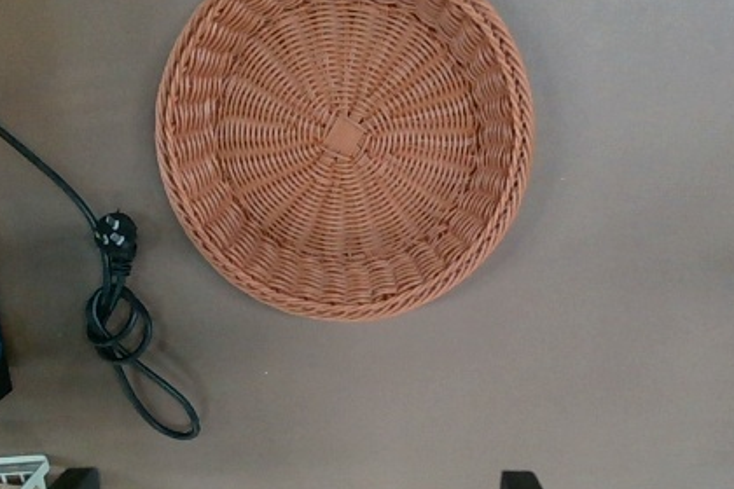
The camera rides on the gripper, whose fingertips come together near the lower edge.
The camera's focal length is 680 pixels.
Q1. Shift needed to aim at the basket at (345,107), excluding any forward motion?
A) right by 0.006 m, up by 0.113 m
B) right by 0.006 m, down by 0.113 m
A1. A) right by 0.006 m, up by 0.113 m

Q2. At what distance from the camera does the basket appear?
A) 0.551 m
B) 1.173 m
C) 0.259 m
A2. A) 0.551 m

